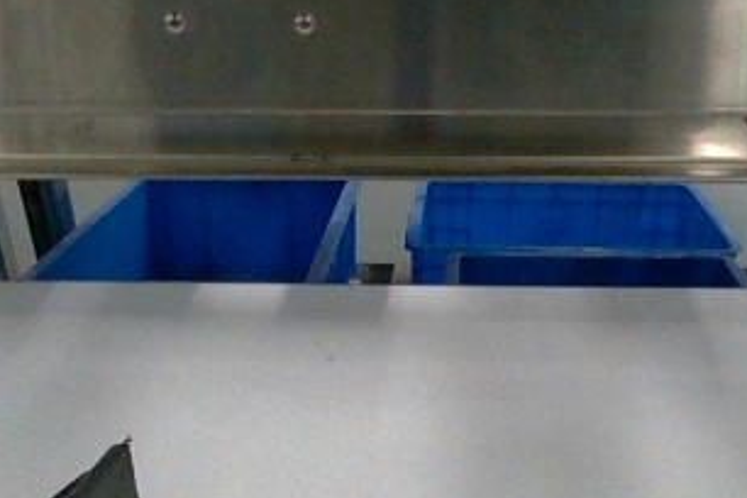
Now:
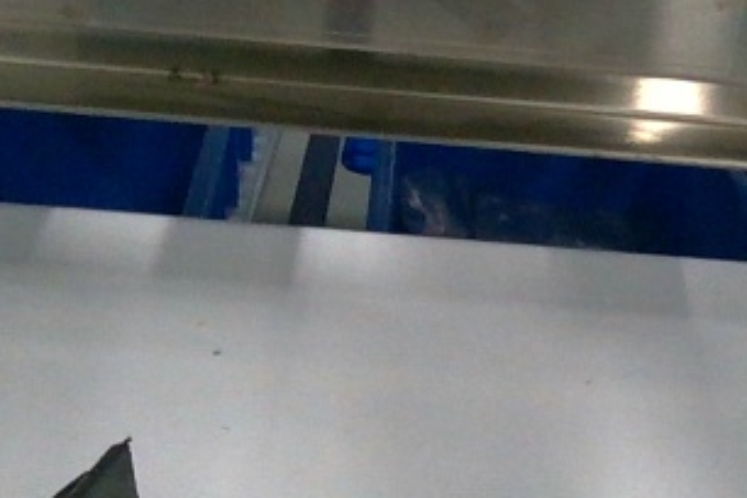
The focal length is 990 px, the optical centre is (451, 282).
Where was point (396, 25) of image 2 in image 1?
[450, 96]
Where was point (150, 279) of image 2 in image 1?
[274, 321]
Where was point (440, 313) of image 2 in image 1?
[499, 334]
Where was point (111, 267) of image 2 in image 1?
[245, 316]
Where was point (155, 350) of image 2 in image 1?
[281, 364]
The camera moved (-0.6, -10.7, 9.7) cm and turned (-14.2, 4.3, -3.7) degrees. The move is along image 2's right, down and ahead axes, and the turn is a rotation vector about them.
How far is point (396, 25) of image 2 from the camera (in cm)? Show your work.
Same point in image 1: (450, 96)
Lens distortion: small
With the camera's turn undone = (450, 96) rotated by (14.2, -4.3, 3.7) degrees = (394, -179)
Disparity in y = -179 - 25 = -204 px
Pixels from centre = -179 - 282 = -461 px
Depth = (focal length · move down - pixels from centre · move ahead) / disparity = (990 · (-10.7) - (-461) · 9.7) / (-204) = (-10593 - (-4471.7)) / (-204) = -6121.3 / (-204) = 30.0 cm
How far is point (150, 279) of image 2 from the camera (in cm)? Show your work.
Same point in image 1: (274, 321)
Lens distortion: small
With the camera's turn undone = (274, 321) rotated by (14.2, -4.3, 3.7) degrees = (197, 57)
Disparity in y = 57 - 279 = -222 px
Pixels from centre = 57 - 282 = -225 px
Depth = (focal length · move down - pixels from centre · move ahead) / disparity = (990 · (-10.7) - (-225) · 9.7) / (-222) = (-10593 - (-2182.5)) / (-222) = -8410.5 / (-222) = 37.9 cm
